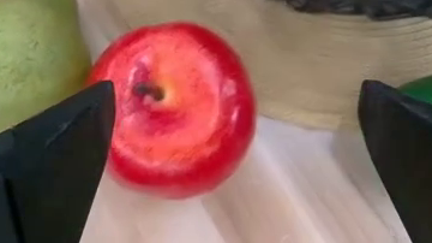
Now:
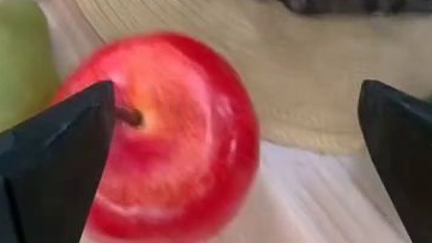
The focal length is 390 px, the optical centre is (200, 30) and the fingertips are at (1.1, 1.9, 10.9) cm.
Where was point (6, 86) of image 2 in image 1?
[54, 61]
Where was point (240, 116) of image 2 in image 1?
[242, 96]
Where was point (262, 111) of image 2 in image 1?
[259, 90]
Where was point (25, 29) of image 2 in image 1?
[64, 12]
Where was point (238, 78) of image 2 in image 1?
[241, 65]
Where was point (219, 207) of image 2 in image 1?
[220, 166]
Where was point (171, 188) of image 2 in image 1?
[185, 148]
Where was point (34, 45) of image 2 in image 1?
[71, 25]
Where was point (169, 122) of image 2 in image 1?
[185, 97]
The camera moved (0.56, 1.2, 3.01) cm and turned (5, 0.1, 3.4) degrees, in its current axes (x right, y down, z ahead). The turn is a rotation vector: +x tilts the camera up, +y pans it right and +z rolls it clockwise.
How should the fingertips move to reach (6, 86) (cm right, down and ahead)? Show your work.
Match in image 1: (54, 61)
Lens distortion: small
Without the rotation = (54, 61) rotated by (-5, -0.1, -3.4) degrees = (55, 104)
Disparity in x = 55 - 6 = 49 px
Pixels from centre = 55 - 200 = -145 px
Depth = (focal length × move right - pixels from centre × move ahead) / disparity = (390 × 0.56 - (-145) × 3.01) / 49 = (218.4 - (-436.45)) / 49 = 654.85 / 49 = 13.4 cm
Right of the camera = (x - centre x) × depth / focal length = (6 - 200) × 13.4 / 390 = -6.7 cm
Down from the camera = (y - centre y) × depth / focal length = (86 - 30) × 13.4 / 390 = 1.9 cm
From the fingertips = (right, down, depth) - fingertips = (-6.7, 1.9, 13.4) - (1.1, 1.9, 10.9) = (-7.8, 0.0, 2.5) cm
Between the fingers? no
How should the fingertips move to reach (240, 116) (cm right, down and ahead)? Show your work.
Match in image 1: (242, 96)
Lens distortion: small
Without the rotation = (242, 96) rotated by (-5, -0.1, -3.4) degrees = (247, 129)
Disparity in y = 129 - 116 = 13 px
Pixels from centre = 129 - 30 = 99 px
Depth = (focal length × move down - pixels from centre × move ahead) / disparity = (390 × 1.2 - 99 × 3.01) / 13 = (468 - 297.99) / 13 = 170.01 / 13 = 13.1 cm
Right of the camera = (x - centre x) × depth / focal length = (240 - 200) × 13.1 / 390 = 1.3 cm
Down from the camera = (y - centre y) × depth / focal length = (116 - 30) × 13.1 / 390 = 2.9 cm
From the fingertips = (right, down, depth) - fingertips = (1.3, 2.9, 13.1) - (1.1, 1.9, 10.9) = (0.2, 1.0, 2.2) cm
Between the fingers? no
